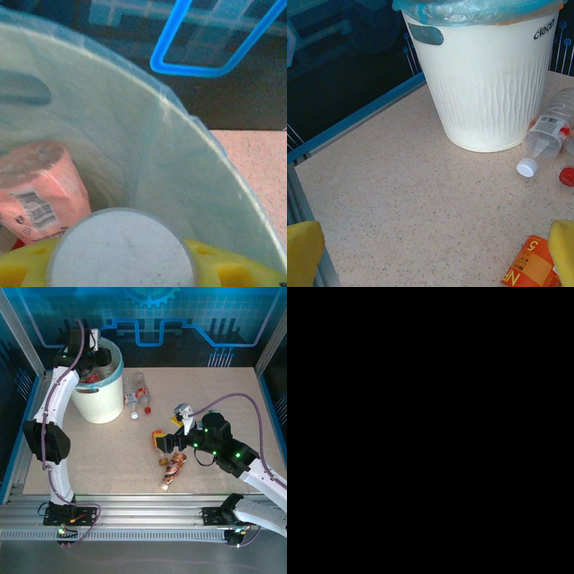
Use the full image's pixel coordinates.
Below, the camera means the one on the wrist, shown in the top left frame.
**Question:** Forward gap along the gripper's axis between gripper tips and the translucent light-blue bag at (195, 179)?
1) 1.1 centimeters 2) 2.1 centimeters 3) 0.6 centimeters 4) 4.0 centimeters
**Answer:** 4

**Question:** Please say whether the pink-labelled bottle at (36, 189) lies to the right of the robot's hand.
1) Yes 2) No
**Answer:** 2

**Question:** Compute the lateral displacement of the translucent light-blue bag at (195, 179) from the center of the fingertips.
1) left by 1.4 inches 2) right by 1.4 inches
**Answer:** 2

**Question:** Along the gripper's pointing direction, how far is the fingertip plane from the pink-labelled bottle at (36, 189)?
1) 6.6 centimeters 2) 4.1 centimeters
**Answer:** 1

